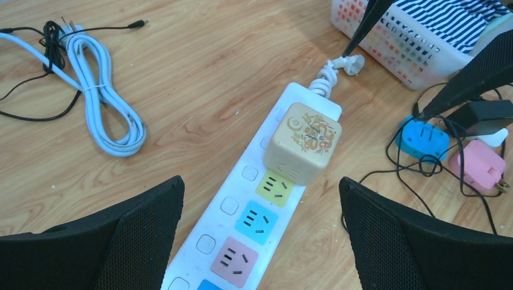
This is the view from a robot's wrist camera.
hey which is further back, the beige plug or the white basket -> the white basket
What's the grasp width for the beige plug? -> That'd be about 5.5 cm.
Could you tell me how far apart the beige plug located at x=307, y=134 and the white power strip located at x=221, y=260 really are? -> 13.9 cm or so.
